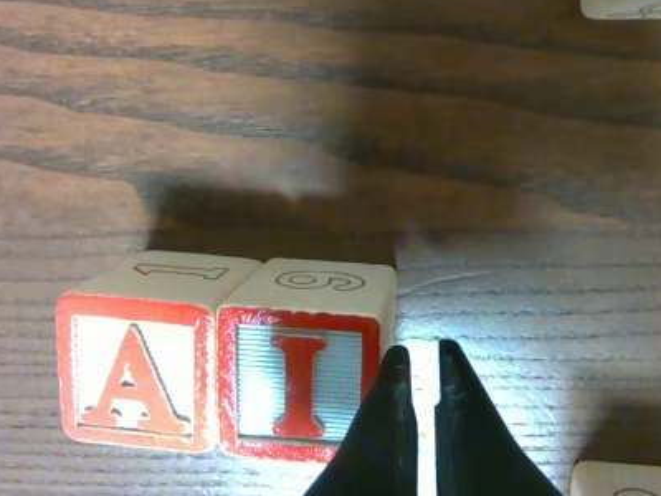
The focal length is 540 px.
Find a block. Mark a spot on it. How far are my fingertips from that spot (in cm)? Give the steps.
Where the fingertips would meet: at (408, 393), depth: about 9.5 cm
Block: at (306, 316), depth: about 9.3 cm
Ahead = object depth - fingertip depth = 9.3 - 9.5 = -0.2 cm
Right of the fingertips: about -1.8 cm
Down from the fingertips: about -1.4 cm
Straight-line distance = sqrt(ahead^2 + right^2 + down^2) = sqrt((-0.2)^2 + (-1.8)^2 + (-1.4)^2) = 2.3 cm
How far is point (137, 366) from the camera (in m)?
0.10
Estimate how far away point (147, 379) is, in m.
0.10
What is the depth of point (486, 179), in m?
0.12
